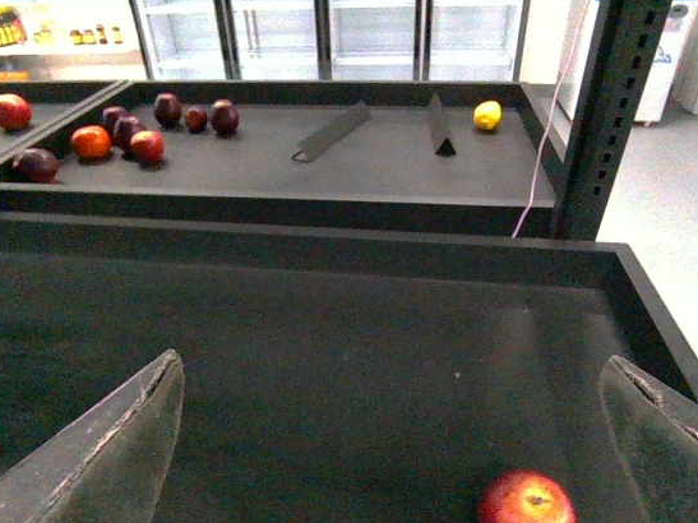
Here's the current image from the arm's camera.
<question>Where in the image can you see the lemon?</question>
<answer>(x=489, y=114)</answer>
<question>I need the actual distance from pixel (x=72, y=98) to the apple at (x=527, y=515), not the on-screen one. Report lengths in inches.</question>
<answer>68.8 inches</answer>
